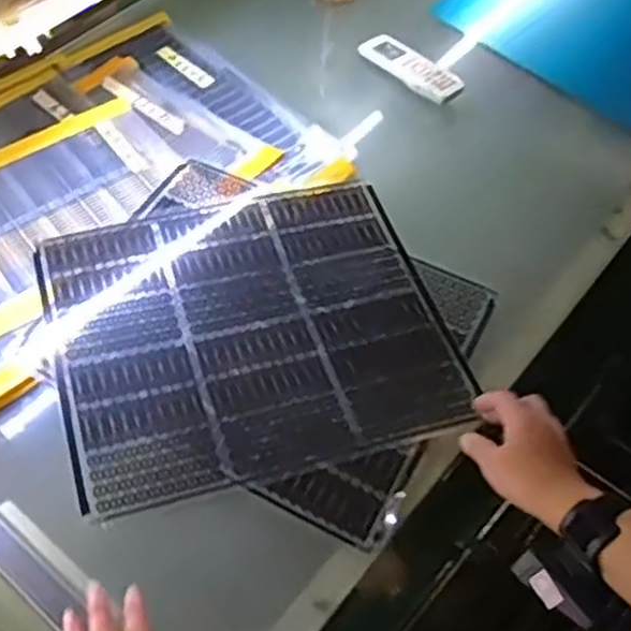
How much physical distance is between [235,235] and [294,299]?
108mm

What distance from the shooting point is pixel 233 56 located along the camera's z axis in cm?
128.3

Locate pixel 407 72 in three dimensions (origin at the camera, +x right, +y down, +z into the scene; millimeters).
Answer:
(121, -334, 1067)

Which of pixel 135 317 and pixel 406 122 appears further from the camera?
pixel 406 122

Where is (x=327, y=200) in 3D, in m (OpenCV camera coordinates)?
(0.010, -0.139, 0.921)

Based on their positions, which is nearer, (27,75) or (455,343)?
(455,343)

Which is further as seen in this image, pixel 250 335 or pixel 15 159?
pixel 15 159

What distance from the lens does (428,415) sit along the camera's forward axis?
0.760 meters

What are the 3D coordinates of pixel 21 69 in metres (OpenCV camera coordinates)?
(-0.406, -0.337, 1.002)

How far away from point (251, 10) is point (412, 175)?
40.6cm

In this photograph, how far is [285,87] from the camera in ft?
4.271

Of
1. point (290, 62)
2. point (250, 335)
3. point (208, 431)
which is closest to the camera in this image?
point (208, 431)

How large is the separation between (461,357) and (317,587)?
295 millimetres

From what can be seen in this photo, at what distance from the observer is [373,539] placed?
2.215 feet

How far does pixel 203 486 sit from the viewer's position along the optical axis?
69.1cm

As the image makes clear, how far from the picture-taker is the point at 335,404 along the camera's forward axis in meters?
0.756

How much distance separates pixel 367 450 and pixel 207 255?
0.951 ft

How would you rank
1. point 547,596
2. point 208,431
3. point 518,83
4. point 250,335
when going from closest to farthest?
point 547,596 → point 208,431 → point 250,335 → point 518,83

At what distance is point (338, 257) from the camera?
879mm

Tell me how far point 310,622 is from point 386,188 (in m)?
0.649

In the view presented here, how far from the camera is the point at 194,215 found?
2.877 ft

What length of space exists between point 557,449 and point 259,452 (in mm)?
267

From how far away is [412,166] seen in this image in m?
1.082
